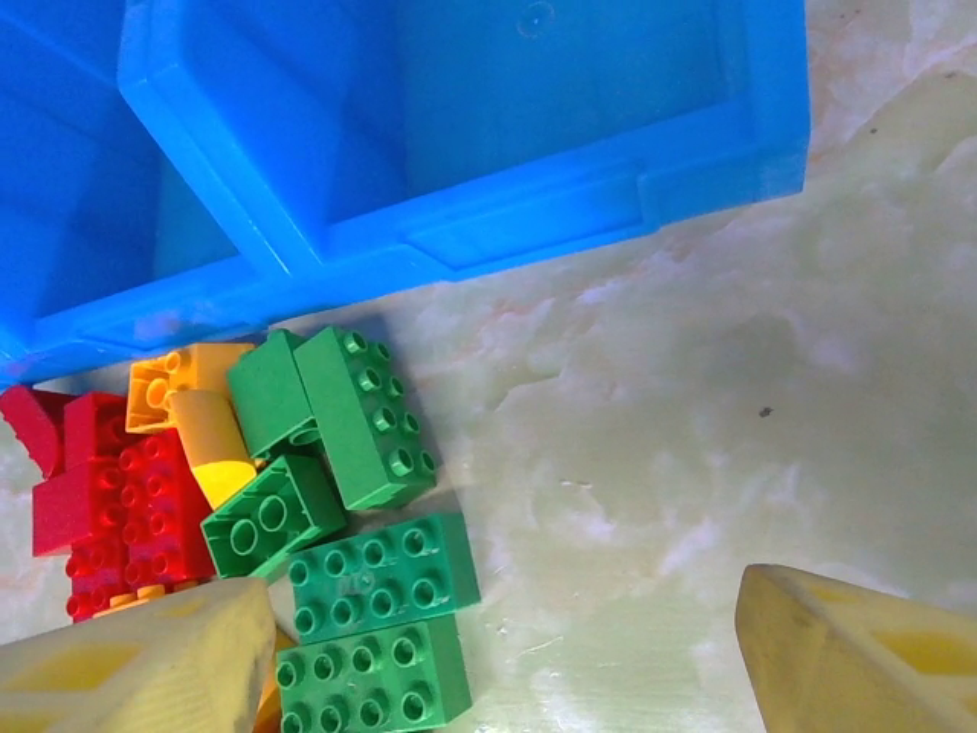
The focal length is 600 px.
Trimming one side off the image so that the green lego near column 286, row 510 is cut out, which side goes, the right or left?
left
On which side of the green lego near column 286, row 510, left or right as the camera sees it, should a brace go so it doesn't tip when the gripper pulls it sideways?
right
